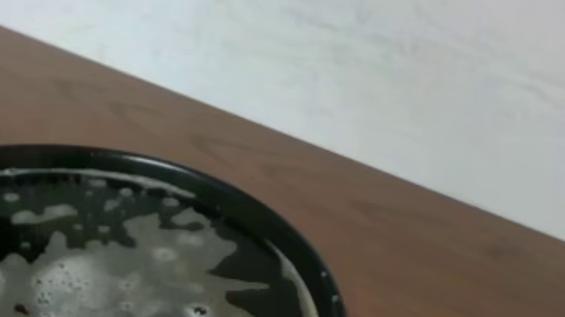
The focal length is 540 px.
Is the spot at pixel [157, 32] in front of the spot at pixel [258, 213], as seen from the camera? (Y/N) N
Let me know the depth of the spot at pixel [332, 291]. 38cm
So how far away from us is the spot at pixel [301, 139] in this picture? 66cm
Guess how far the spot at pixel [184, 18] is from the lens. 68cm
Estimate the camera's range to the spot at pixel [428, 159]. 61cm
